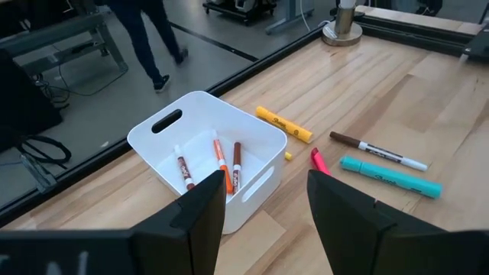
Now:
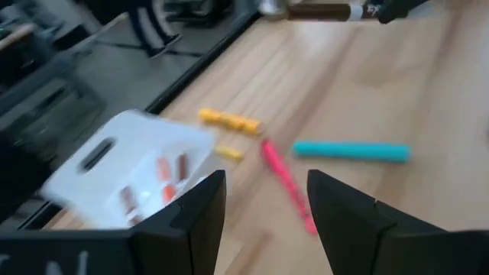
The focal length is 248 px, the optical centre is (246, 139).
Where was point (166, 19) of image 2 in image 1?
[205, 5]
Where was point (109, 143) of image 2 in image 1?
[177, 114]
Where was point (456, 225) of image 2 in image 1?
hidden
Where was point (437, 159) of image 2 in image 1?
[463, 204]
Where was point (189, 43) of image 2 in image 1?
[222, 34]
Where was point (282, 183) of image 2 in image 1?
hidden
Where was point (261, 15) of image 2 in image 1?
[321, 36]
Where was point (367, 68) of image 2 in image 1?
[413, 112]
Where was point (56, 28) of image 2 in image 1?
out of view
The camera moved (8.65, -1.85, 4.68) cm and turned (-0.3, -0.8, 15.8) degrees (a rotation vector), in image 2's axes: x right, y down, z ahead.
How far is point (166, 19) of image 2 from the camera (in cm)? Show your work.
Same point in image 1: (205, 5)
Lens distortion: small
Corrected for the turn = (205, 5) rotated by (0.3, 0.8, -15.8) degrees = (173, 20)
Shift in x = 173 - 166 = 7 px, too small to triangulate
Depth by eye ~ 329.6 cm
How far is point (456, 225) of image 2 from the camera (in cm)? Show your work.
Same point in image 1: hidden, so can't triangulate
Depth by eye ~ 20.9 cm
